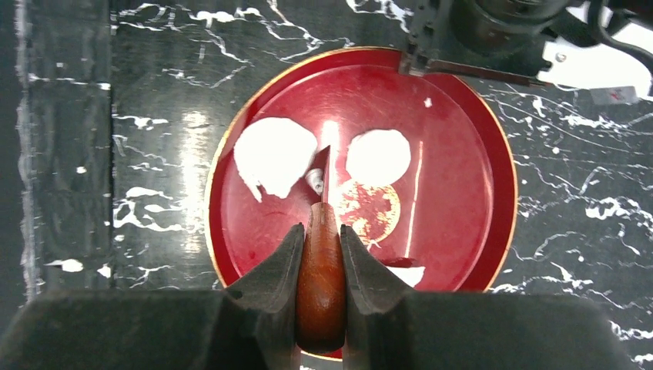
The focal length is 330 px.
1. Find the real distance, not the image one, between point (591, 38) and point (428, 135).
15.7 cm
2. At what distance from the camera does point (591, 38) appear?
18.9 cm
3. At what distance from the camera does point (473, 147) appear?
34.4 cm
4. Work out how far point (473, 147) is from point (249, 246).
24.9 cm
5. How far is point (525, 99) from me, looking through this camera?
34.6 cm
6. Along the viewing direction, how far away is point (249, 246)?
32.7 cm
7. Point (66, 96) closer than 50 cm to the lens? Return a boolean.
true
